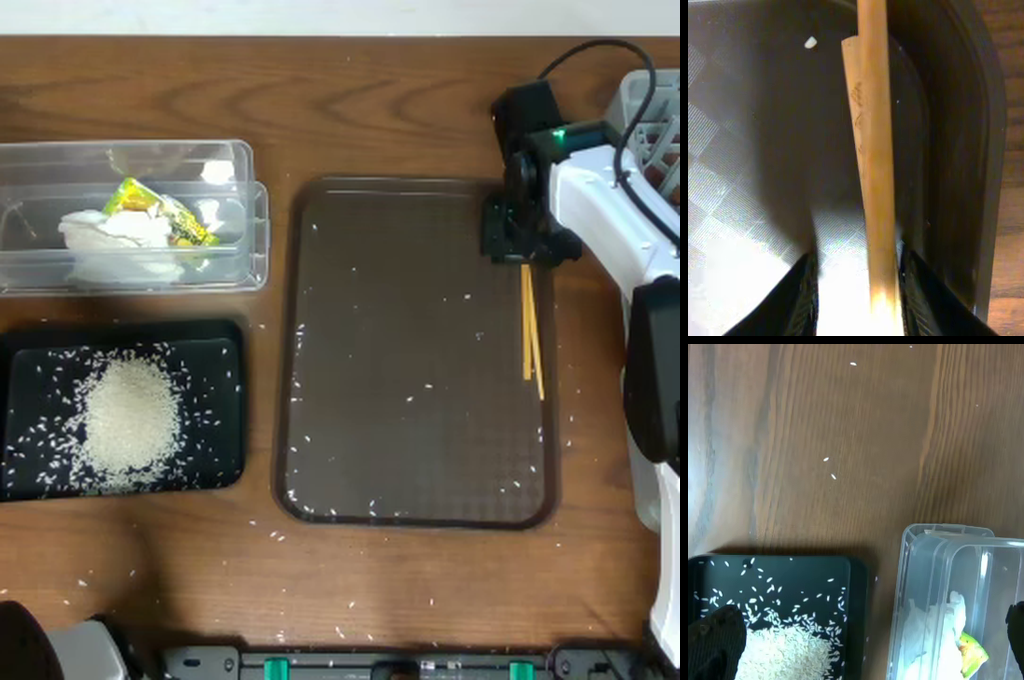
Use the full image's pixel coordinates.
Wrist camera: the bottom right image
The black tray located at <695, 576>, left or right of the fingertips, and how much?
For the black tray located at <695, 576>: 185 mm to the left.
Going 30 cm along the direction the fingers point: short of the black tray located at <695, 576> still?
no
